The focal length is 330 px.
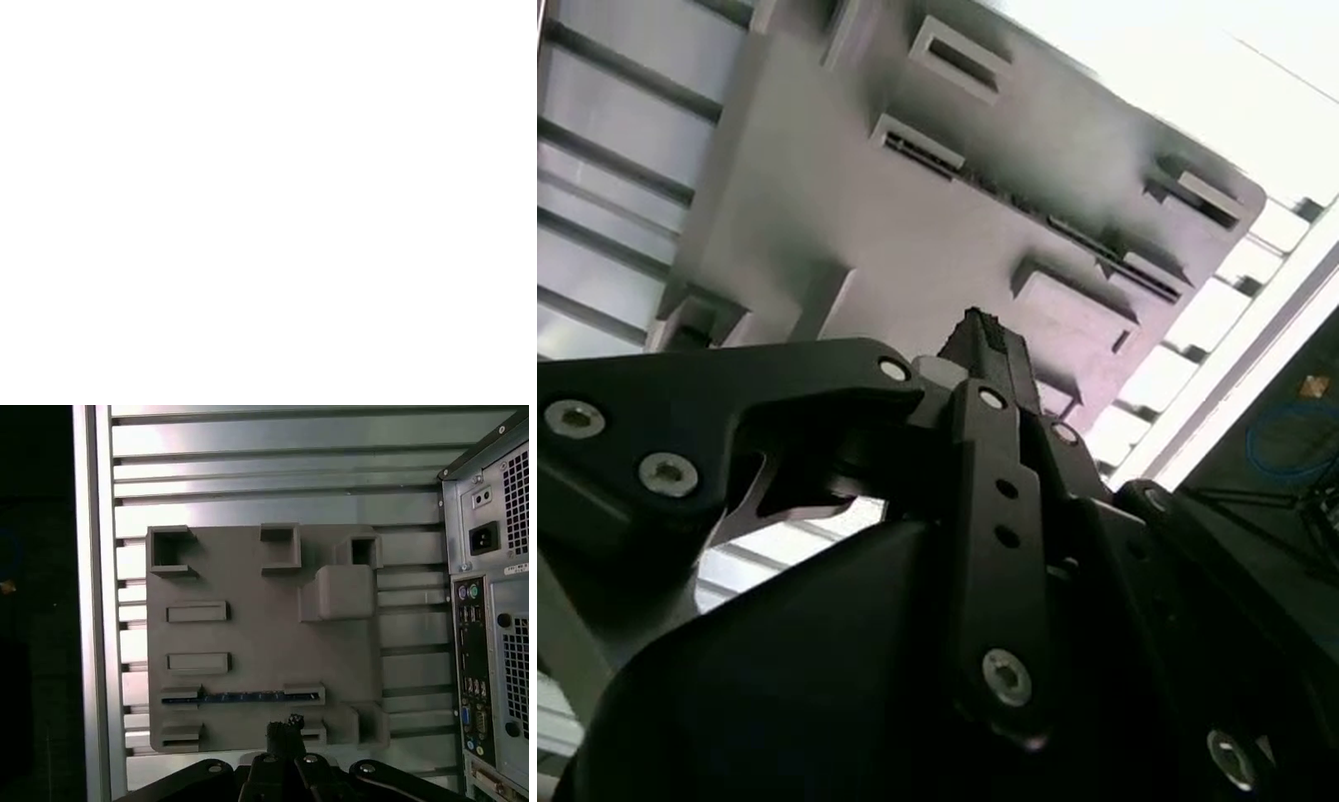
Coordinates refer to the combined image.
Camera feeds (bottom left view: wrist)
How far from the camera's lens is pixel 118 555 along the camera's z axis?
31.1 centimetres

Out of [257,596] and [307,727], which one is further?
[257,596]

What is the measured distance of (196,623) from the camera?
304mm

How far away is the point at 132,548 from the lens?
312 millimetres

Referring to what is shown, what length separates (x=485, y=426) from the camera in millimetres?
326

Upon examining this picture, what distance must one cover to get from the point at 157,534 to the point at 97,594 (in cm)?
9.3

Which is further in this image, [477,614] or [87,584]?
[87,584]

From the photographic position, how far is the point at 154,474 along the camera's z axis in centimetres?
31.6

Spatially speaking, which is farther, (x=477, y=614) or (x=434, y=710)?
(x=434, y=710)

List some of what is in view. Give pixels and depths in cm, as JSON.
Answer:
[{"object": "grey holder block", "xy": [255, 636], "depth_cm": 30.5}]

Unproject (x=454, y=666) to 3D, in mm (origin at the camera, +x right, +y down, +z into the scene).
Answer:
(185, 56, 313)

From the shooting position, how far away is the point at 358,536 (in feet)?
0.90

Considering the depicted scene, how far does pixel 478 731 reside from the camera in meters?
0.28

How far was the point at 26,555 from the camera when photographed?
1.11 meters

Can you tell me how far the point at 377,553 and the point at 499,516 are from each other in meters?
0.10

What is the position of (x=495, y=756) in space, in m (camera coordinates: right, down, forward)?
(0.186, 0.119, 0.260)

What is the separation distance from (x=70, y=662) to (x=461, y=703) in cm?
115.8

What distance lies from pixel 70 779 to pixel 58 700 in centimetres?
26.5
